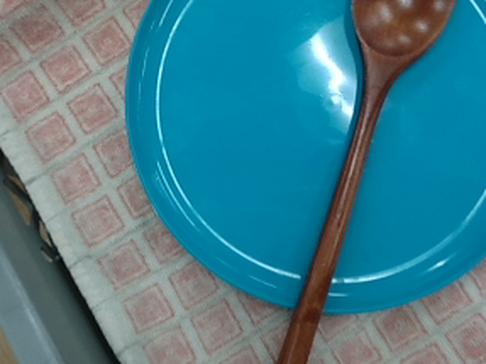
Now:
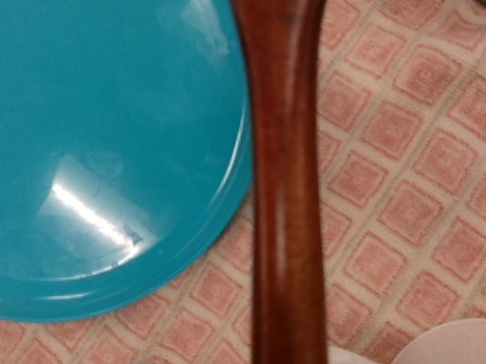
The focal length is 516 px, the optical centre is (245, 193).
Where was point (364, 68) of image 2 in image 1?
out of view
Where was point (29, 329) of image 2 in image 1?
[224, 289]
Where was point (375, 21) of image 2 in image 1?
out of view
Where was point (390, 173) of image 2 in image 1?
out of view
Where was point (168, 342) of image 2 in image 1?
[339, 352]
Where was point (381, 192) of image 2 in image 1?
out of view
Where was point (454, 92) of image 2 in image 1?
out of view
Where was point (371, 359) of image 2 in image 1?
out of view
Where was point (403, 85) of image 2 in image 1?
out of view
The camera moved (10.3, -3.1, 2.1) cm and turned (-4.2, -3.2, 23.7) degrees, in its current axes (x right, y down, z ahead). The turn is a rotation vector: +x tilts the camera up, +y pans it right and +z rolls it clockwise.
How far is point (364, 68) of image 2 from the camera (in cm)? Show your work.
In image 1: out of view, so can't triangulate
Estimated depth: about 18.9 cm
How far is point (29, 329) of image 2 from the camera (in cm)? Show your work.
In image 1: (224, 289)
Lens distortion: small
Without the rotation = (224, 289) rotated by (4.2, 3.2, -23.7) degrees = (284, 246)
Parallax in x = 284 - 29 = 255 px
Pixels from centre = 284 - 245 = 39 px
Depth = (focal length * move right - pixels from centre * move ahead) / parallax = (516 * 10.3 - 39 * 2.1) / 255 = (5314.8 - 81.9) / 255 = 5232.9 / 255 = 20.5 cm
